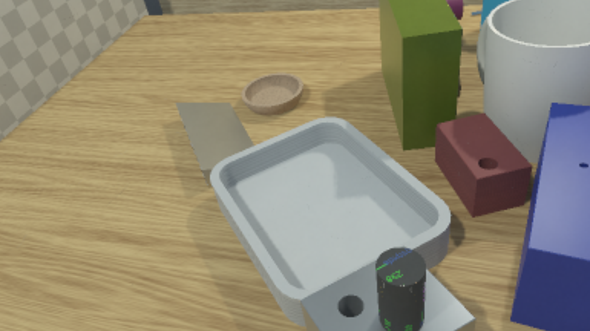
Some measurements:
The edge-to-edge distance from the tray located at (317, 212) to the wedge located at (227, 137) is 5 mm.
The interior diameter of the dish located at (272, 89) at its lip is 63 mm.
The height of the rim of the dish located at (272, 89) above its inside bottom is 13 mm.
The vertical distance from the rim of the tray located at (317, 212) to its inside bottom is 25 mm.
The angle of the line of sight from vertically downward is 51 deg.
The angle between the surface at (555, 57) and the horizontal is 89 deg.
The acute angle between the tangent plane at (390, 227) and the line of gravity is 90 deg.
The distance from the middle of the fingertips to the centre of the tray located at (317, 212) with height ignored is 237 mm.
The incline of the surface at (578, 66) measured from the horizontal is 88 deg.
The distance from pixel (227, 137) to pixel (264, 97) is 85 mm.
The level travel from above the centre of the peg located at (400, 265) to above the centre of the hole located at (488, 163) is 163 mm.
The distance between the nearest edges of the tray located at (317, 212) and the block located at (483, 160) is 28 mm.
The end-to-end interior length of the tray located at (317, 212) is 165 mm.
